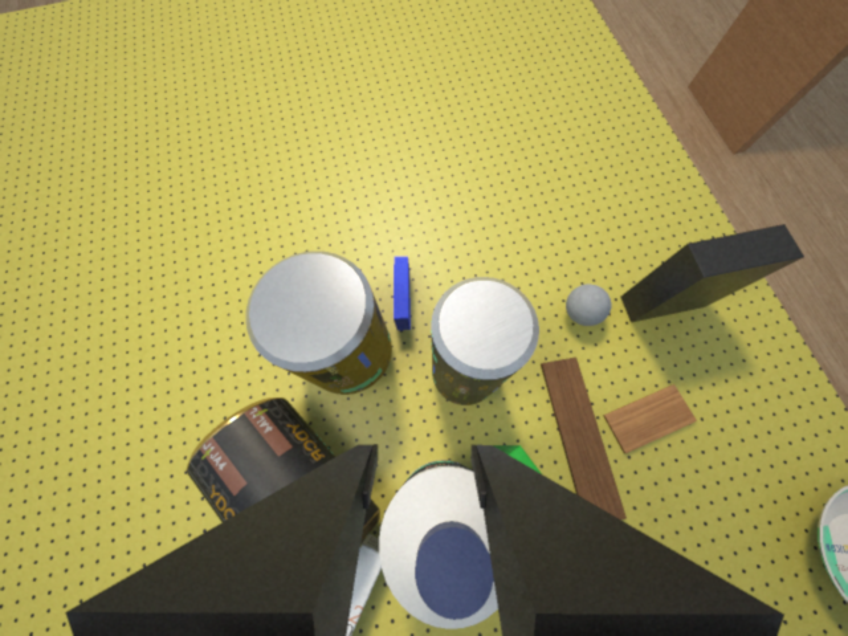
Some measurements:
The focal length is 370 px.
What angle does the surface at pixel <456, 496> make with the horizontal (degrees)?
53°
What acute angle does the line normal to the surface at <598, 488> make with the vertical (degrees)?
0°
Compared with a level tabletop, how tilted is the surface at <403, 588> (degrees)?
53°
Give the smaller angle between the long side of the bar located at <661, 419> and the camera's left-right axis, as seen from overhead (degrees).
22°
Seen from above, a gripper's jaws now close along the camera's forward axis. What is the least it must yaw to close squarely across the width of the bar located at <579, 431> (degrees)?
80°
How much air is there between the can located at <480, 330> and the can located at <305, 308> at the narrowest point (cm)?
4 centimeters
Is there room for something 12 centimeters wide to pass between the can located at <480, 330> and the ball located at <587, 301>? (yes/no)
No
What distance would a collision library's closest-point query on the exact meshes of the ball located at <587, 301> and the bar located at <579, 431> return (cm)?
3 centimeters
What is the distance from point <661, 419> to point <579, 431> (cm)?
7 centimeters
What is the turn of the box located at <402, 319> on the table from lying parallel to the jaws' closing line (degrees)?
89°
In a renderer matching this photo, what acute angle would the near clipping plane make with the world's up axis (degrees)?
71°
